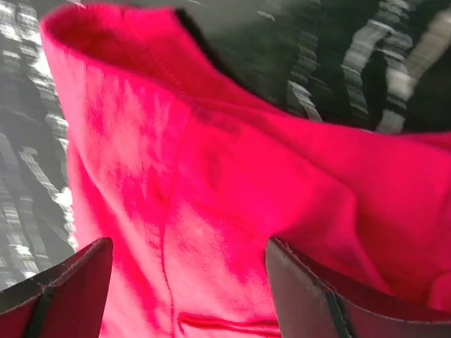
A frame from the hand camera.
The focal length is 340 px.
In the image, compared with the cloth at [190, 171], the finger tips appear lower.
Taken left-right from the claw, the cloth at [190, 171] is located 0.1 cm to the right.
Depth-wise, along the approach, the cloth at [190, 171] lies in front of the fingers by 1.7 cm.
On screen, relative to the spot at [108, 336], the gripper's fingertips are higher.
